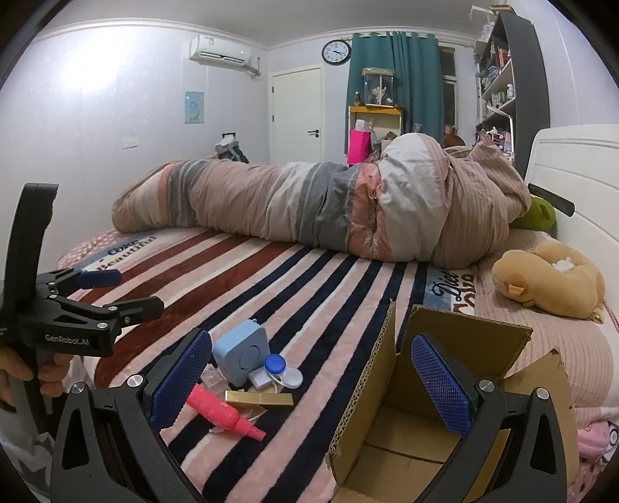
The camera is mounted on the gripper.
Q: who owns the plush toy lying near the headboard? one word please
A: unknown
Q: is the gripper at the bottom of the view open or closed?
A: it's open, with its two blue-padded jaws spread wide apart.
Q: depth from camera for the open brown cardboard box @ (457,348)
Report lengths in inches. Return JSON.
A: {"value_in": 7}
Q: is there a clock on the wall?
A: yes, there's a round clock with a dark rim on the back wall.
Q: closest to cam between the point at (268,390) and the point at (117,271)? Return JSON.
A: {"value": "point at (117,271)"}
